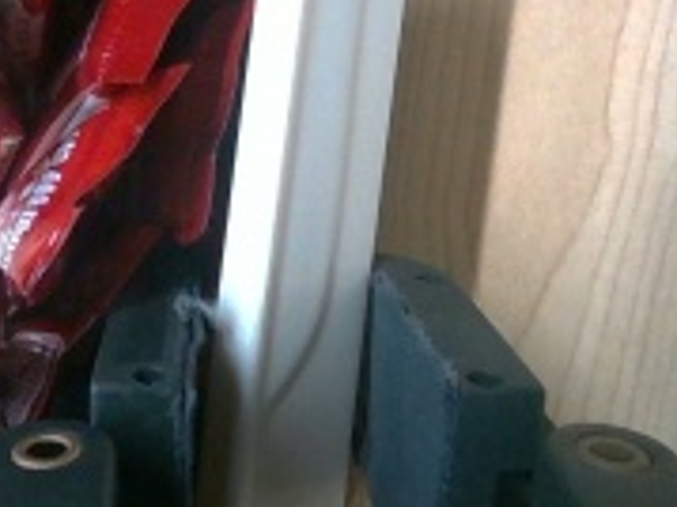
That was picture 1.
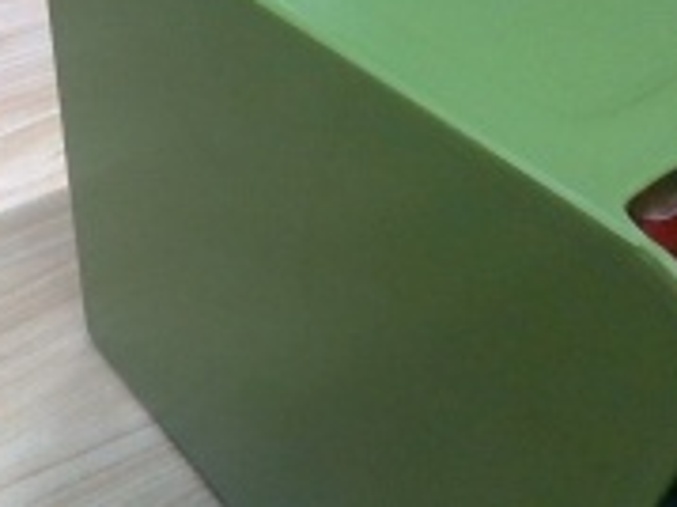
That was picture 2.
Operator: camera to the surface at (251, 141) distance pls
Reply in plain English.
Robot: The camera is 12.5 centimetres from the surface at (251, 141).
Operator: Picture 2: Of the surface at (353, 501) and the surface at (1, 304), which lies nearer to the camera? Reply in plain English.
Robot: The surface at (353, 501) is closer to the camera.
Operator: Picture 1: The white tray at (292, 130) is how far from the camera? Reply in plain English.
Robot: Its depth is about 8.9 centimetres.
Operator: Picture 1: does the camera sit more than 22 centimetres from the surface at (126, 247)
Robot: No.
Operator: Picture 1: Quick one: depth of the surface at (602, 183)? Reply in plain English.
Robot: It's about 12.3 centimetres away.
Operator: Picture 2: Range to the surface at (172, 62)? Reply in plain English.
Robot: 13.3 centimetres from the camera.
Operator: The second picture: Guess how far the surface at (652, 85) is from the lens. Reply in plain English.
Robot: 11.3 centimetres, roughly.
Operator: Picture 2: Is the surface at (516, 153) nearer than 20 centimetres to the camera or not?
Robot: Yes.
